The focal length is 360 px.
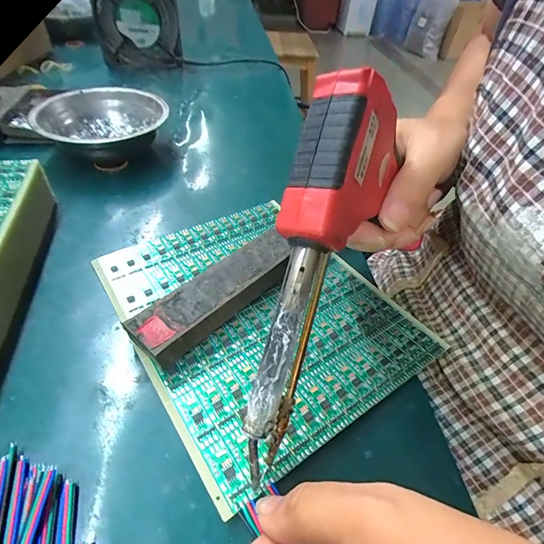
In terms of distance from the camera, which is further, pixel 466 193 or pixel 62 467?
pixel 466 193

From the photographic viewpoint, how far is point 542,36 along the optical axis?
0.166m

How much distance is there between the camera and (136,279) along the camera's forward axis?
0.252m

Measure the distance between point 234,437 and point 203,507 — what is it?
0.032 meters

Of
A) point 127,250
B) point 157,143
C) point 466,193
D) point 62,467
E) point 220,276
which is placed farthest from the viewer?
point 157,143

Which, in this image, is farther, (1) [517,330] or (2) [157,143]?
(2) [157,143]

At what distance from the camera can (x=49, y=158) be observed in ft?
1.150

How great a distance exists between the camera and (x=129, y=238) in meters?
0.287

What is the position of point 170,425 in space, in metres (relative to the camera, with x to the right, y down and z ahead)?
(-0.053, 0.080, 0.186)

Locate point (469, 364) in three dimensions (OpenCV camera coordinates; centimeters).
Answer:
(12.2, 5.7, 22.0)

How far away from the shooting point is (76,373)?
20.4 centimetres

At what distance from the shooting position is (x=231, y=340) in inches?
8.82

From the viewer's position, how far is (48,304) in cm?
23.4

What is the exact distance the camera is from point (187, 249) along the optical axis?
0.279 m

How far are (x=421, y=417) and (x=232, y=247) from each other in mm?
177

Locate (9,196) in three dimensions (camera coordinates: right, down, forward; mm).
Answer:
(-184, -53, 250)

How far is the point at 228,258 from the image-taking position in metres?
0.249

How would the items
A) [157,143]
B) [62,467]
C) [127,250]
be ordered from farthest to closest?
[157,143], [127,250], [62,467]

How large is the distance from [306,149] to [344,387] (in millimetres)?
131

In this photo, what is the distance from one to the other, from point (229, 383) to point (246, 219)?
6.13 inches

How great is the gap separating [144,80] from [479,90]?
505 mm

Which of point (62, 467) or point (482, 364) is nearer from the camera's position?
point (62, 467)

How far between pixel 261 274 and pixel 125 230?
0.131 m
